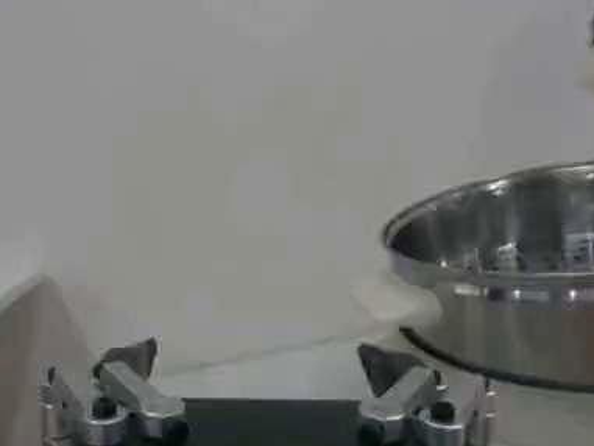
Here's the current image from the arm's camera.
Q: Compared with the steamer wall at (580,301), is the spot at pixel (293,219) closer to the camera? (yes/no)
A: no
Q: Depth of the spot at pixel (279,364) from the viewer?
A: Its depth is about 74.3 cm.
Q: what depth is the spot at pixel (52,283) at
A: Roughly 75.6 cm.
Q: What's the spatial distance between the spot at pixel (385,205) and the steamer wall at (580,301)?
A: The distance is about 43.3 cm.
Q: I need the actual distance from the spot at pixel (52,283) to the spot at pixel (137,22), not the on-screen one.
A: My estimate is 40.8 cm.
